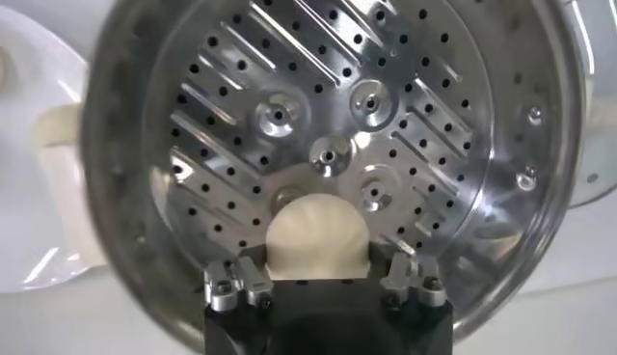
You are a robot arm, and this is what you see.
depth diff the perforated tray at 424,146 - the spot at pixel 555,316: -0.253 meters
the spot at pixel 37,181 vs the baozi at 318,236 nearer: The baozi at 318,236
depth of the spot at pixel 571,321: 0.510 meters
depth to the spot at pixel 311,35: 0.224 meters
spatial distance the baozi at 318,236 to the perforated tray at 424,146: 0.112 meters
